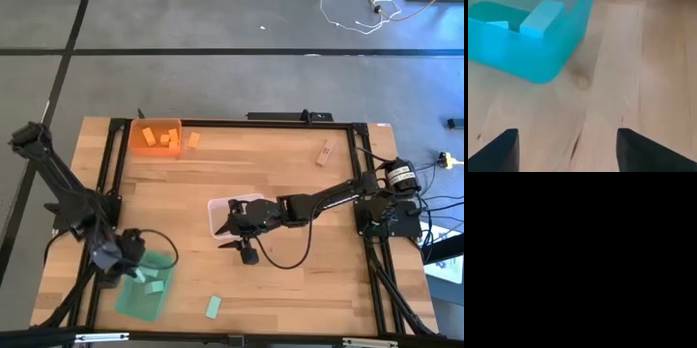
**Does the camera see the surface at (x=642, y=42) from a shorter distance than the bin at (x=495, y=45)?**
no

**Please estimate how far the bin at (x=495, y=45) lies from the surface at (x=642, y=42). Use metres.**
~0.176 metres

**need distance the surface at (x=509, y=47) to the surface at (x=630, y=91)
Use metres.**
~0.132 metres

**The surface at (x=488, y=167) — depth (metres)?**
~0.070 metres

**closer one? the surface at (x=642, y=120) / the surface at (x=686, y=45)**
the surface at (x=642, y=120)

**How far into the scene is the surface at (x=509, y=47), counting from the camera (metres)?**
~0.286 metres

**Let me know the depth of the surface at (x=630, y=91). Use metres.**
~0.311 metres

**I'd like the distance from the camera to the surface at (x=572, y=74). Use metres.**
~0.324 metres

